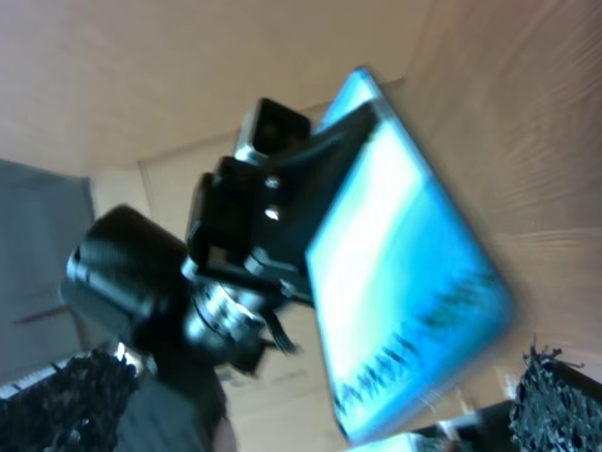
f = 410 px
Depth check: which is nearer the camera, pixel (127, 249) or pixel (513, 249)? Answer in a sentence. Comparing pixel (127, 249) and pixel (513, 249), the smaller distance from the camera belongs to pixel (127, 249).
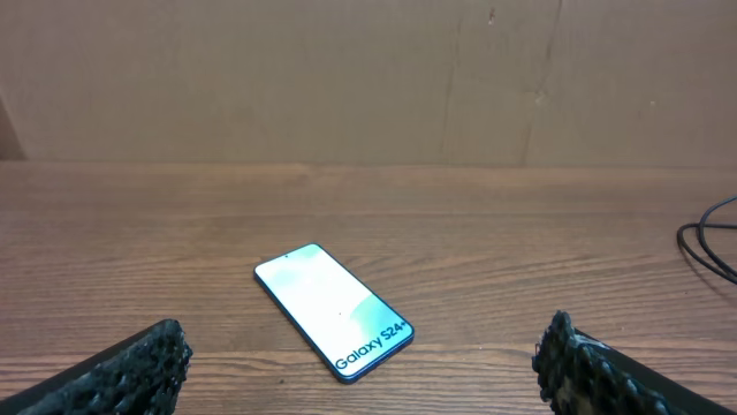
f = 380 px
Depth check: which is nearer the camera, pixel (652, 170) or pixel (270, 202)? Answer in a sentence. Comparing pixel (652, 170) and pixel (270, 202), the smaller distance from the camera belongs to pixel (270, 202).
